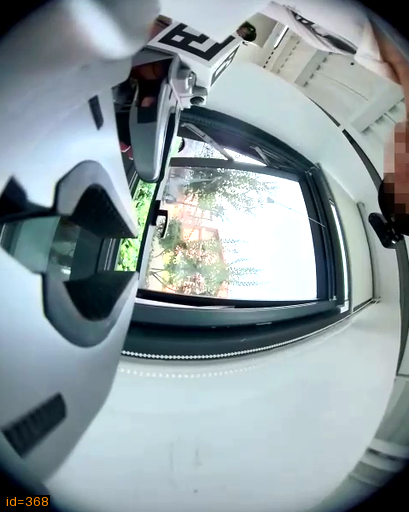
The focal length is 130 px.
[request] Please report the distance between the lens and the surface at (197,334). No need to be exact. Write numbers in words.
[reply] Twenty-two centimetres
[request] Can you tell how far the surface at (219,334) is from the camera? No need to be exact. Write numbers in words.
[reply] Twenty-two centimetres
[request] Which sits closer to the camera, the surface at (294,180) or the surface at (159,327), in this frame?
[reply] The surface at (159,327)
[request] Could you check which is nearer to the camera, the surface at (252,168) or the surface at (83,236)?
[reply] The surface at (83,236)
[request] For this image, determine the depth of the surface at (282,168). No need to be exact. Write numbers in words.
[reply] Fifty-five centimetres
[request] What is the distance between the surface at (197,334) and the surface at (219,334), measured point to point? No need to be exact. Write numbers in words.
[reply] Four centimetres
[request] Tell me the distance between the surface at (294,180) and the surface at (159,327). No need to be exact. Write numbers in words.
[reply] Ninety centimetres
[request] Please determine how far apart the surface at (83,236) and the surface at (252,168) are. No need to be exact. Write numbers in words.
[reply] Seventy-five centimetres
